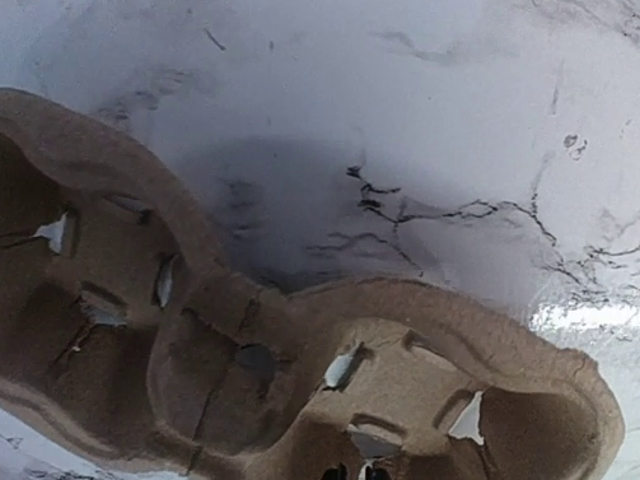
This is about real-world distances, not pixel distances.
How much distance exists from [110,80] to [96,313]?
8.0 cm

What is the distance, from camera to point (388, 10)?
103 millimetres

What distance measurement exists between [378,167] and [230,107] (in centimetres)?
4.5

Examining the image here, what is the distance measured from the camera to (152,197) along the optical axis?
0.267 ft

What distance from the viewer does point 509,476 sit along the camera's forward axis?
0.347 ft

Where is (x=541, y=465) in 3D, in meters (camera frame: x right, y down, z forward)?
(0.062, 0.064, 0.099)

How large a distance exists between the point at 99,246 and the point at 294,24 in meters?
0.095

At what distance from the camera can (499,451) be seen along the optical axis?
11.5 cm

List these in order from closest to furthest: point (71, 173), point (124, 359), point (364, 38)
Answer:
point (71, 173), point (364, 38), point (124, 359)

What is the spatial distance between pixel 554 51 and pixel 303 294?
93 mm

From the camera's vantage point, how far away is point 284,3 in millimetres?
107

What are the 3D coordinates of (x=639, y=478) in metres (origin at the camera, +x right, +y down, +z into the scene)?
(0.146, 0.109, 0.137)

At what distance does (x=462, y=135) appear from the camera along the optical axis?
0.362 ft

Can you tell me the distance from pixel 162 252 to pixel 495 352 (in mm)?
102

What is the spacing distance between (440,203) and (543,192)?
31mm

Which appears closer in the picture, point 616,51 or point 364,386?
point 616,51

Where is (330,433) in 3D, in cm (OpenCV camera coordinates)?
(0.3, 6.8, 14.1)

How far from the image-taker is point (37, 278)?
133 mm

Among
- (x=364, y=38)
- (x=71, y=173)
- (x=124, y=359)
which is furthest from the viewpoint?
(x=124, y=359)

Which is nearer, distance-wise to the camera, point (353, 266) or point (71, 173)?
point (71, 173)

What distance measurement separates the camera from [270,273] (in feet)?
0.430

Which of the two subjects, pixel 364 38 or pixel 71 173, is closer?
pixel 71 173

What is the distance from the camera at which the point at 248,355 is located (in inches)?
3.88
